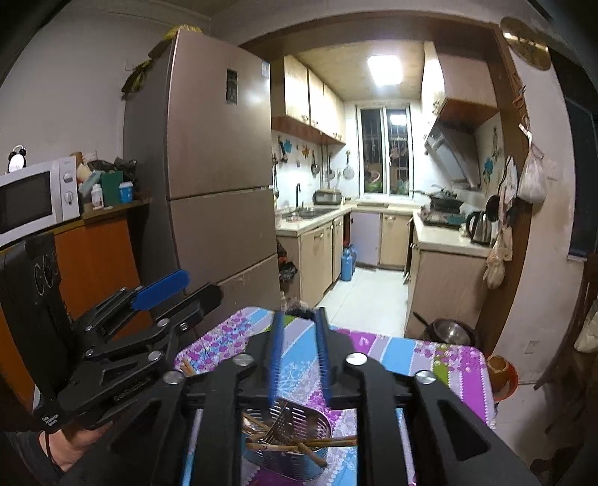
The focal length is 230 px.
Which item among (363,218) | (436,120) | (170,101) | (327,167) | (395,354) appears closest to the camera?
(395,354)

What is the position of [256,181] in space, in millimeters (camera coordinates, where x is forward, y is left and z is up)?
(1005, 186, 336)

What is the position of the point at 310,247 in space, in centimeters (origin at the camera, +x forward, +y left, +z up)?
(179.4, -10.2, 5.7)

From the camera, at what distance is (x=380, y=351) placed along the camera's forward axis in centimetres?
52.7

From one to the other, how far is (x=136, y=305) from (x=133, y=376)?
0.320ft

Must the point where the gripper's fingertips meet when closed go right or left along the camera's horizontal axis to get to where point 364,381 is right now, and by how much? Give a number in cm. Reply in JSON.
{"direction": "right", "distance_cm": 2.2}

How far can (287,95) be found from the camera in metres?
1.50

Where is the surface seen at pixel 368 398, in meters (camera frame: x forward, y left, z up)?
(0.060, -0.022, -0.045)

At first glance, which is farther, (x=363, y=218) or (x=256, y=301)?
(x=363, y=218)

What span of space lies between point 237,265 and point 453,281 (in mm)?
1240

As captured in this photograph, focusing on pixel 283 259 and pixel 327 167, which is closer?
pixel 283 259

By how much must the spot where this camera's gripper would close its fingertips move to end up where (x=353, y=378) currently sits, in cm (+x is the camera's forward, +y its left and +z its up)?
(-5.5, -2.0, -0.9)

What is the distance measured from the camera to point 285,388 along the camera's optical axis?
1.429ft

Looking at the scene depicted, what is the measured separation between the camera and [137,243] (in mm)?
946

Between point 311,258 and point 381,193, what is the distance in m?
1.92

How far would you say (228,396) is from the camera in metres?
0.06

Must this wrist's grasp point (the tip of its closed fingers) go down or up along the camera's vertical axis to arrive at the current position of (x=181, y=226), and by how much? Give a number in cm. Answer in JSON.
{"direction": "up", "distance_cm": 13.5}

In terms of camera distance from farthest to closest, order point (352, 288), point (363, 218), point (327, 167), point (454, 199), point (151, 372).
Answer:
point (327, 167)
point (363, 218)
point (352, 288)
point (454, 199)
point (151, 372)

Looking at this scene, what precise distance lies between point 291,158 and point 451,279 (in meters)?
2.05

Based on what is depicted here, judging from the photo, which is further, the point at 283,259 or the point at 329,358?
the point at 283,259

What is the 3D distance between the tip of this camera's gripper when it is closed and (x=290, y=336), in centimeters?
52.7

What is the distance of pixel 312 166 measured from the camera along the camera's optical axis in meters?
2.92

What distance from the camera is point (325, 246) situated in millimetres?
2077

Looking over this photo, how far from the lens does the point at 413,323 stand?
139.3 cm

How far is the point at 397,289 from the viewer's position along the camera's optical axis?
7.594 feet

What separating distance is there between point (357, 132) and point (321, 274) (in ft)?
7.15
